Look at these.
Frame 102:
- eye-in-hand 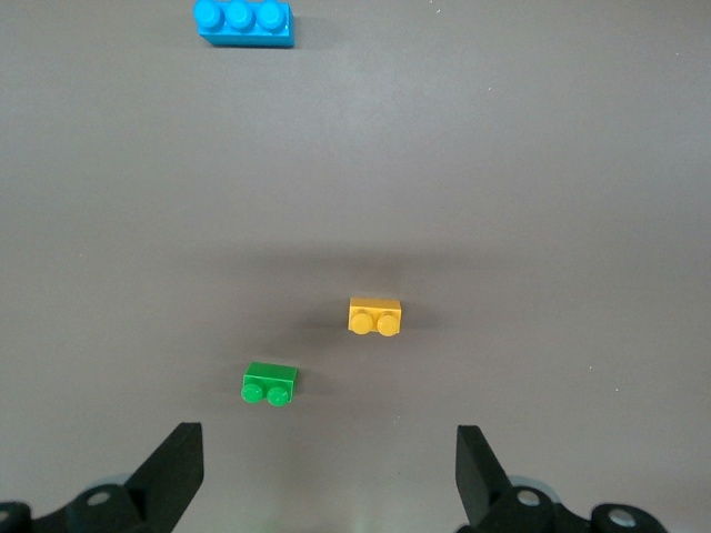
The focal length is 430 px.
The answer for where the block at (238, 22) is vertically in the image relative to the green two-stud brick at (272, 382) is up.
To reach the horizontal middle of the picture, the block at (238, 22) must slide right.
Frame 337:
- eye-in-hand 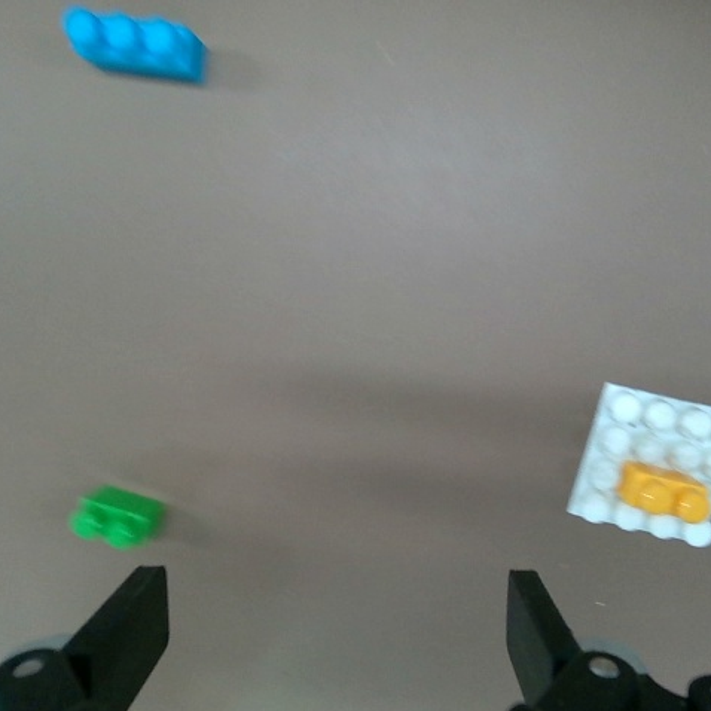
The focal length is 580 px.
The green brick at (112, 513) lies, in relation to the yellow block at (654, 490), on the left side of it in the image.
